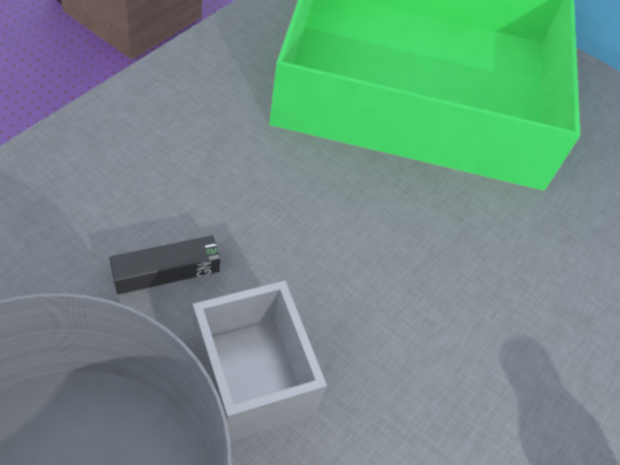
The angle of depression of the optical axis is 54°.
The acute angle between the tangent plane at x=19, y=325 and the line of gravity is 3°.
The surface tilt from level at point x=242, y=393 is 0°.
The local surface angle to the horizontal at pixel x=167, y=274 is 89°.
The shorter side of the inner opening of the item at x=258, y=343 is 5.3 cm.
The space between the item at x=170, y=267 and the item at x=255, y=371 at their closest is 4.7 cm.
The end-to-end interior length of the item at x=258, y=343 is 6.8 cm.
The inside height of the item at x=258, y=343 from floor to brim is 4.4 cm.
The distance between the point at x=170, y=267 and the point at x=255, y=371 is 9.6 cm.
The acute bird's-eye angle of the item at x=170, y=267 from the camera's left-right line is 19°.
